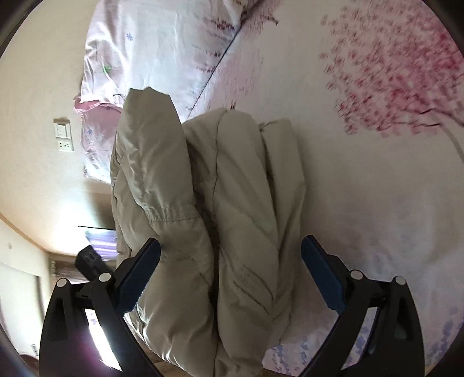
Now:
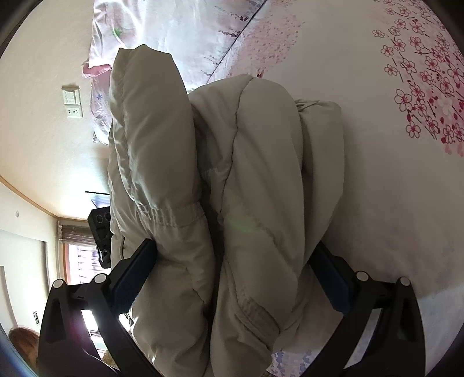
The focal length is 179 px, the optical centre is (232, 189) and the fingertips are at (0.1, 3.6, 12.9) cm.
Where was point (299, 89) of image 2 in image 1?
[263, 115]
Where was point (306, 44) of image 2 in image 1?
[268, 76]
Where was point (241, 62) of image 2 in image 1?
[217, 95]
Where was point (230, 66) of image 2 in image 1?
[208, 100]
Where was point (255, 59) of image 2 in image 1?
[228, 92]
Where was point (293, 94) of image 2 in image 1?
[257, 119]
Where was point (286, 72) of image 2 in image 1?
[253, 102]
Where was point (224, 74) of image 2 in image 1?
[204, 108]
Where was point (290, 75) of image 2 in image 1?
[256, 104]
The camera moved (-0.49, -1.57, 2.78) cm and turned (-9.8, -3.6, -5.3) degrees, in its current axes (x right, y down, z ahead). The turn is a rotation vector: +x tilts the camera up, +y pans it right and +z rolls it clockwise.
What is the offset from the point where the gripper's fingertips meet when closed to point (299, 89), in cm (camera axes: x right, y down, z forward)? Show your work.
Match in image 1: (263, 115)
Lens distortion: too large to triangulate
Depth by eye ≈ 12.3 cm
Right of the camera ≈ 5.5 cm
Down from the camera ≈ -8.2 cm
From the fingertips = (right, down, depth) - fingertips = (5.5, -8.2, 12.3) - (0.1, 3.6, 12.9) = (5.4, -11.8, -0.6) cm
Is that point where the fingertips would close? no
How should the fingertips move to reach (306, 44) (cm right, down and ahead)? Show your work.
Match in image 1: (268, 76)
Lens distortion: too large to triangulate
Depth by eye ≈ 11.0 cm
Right of the camera ≈ 6.7 cm
Down from the camera ≈ -12.9 cm
From the fingertips = (right, down, depth) - fingertips = (6.7, -12.9, 11.0) - (0.1, 3.6, 12.9) = (6.6, -16.5, -1.9) cm
Is that point where the fingertips would close? no
